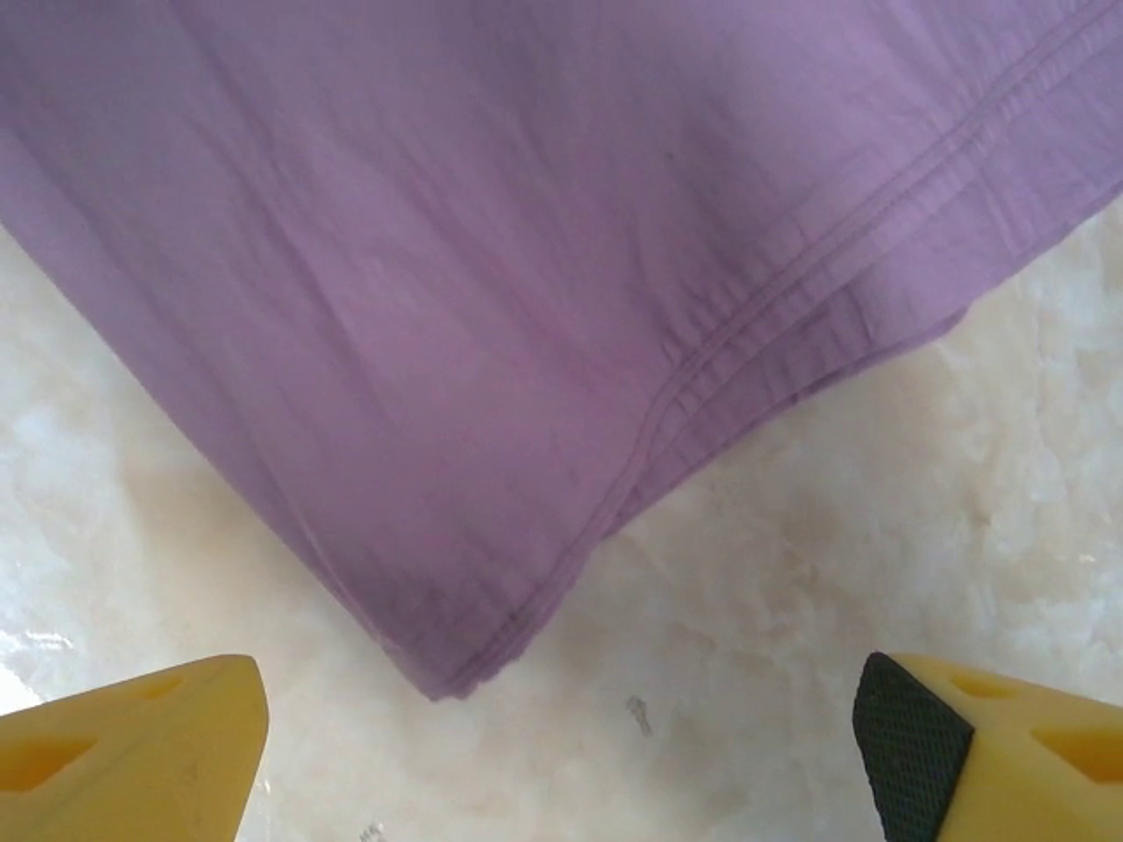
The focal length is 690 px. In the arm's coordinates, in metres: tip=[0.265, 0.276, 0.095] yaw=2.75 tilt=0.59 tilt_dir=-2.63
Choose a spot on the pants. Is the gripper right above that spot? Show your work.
Pants: at (457, 667)
Spot straight below the gripper: (431, 569)
Offset right in the image ≈ 0.007 m
Offset up in the image ≈ -0.026 m
Image right, in the arm's axes = (cos(yaw), sin(yaw)) = (cos(2.75), sin(2.75)) = (-0.924, 0.382)
Image up, in the arm's axes = (-sin(yaw), cos(yaw)) = (-0.382, -0.924)
Move = offset right × image right + offset up × image up = 0.007 × (-0.924, 0.382) + (-0.026) × (-0.382, -0.924) = (0.003, 0.027) m
Goal = tip + move = (0.265, 0.276) + (0.003, 0.027) = (0.268, 0.303) m
Distance to move = √(0.003² + 0.027²) = 0.027 m
Lined up (within 0.02 m)? 0.027 ≥ 0.02, so no
